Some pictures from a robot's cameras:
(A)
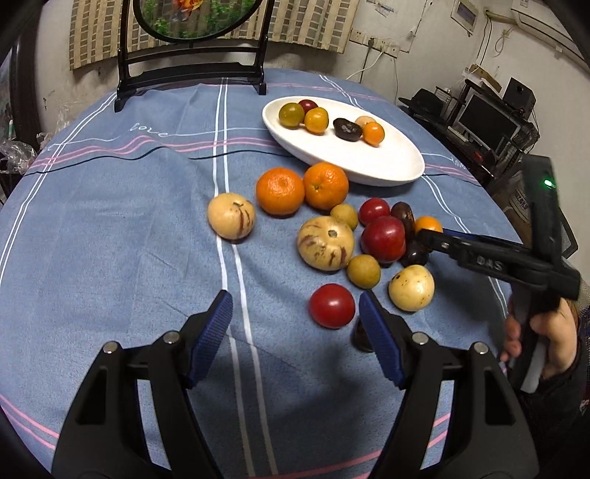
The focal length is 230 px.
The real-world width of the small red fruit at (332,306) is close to 3.1 centimeters.
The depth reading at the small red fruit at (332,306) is 13.9 centimeters.
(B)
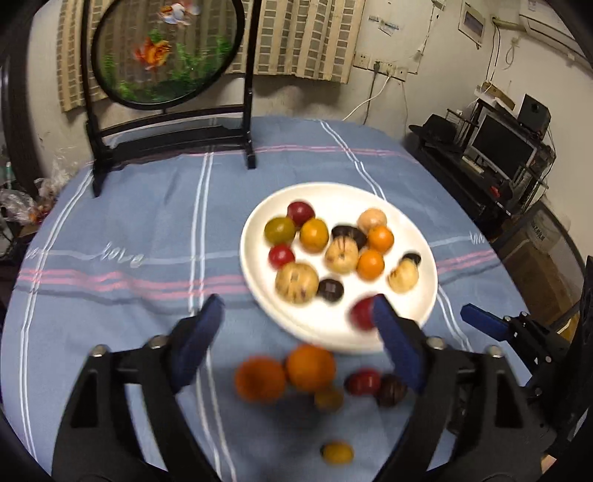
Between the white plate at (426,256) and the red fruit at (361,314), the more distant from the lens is the white plate.
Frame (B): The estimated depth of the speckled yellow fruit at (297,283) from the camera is 22.1 centimeters.
